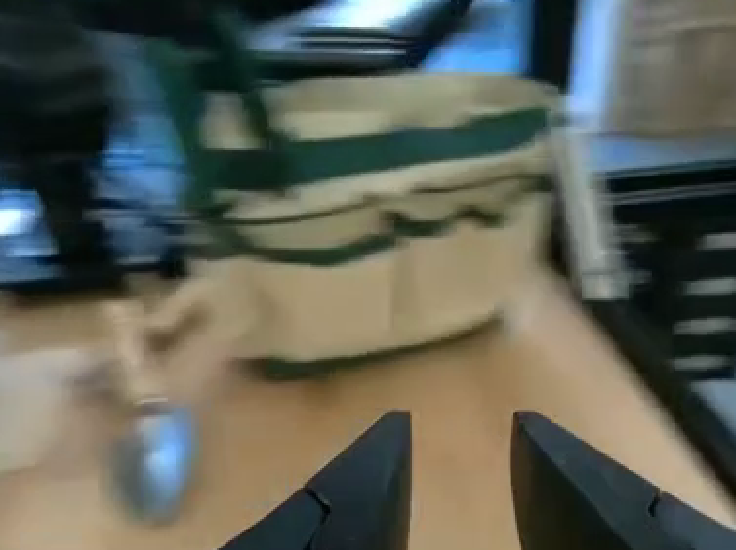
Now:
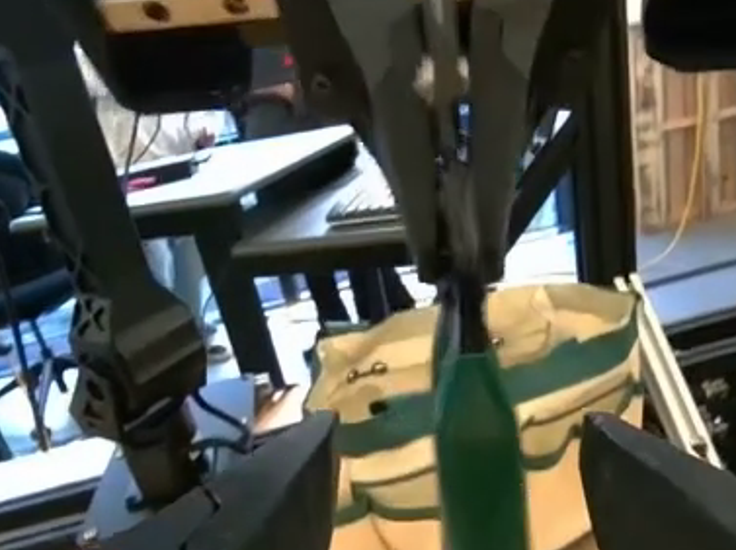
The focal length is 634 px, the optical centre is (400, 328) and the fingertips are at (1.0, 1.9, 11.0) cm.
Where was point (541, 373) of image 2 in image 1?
[435, 140]
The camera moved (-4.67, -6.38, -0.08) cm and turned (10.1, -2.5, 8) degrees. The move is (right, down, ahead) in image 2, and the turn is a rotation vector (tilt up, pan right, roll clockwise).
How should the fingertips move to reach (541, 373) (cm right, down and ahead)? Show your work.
In image 1: (435, 140)
Lens distortion: small
With the camera's turn undone = (435, 140) rotated by (-10.1, 2.5, -8) degrees = (443, 251)
Disparity in y = 251 − 373 = -122 px
Pixels from centre = 251 − 328 = -77 px
Depth = (focal length × move down − pixels from centre × move ahead) / disparity = (634 × (-6.38) − (-77) × (-0.08)) / (-122) = (-4044.92 − 6.16) / (-122) = -4051.08 / (-122) = 33.2 cm
Right of the camera = (x − centre x) × depth / focal length = (541 − 400) × 33.2 / 634 = 7.4 cm
Down from the camera = (y − centre y) × depth / focal length = (373 − 328) × 33.2 / 634 = 2.4 cm
From the fingertips = (right, down, depth) − fingertips = (7.4, 2.4, 33.2) − (1.0, 1.9, 11.0) = (6.4, 0.5, 22.2) cm
If I closed now, would that point be between the fingertips? no
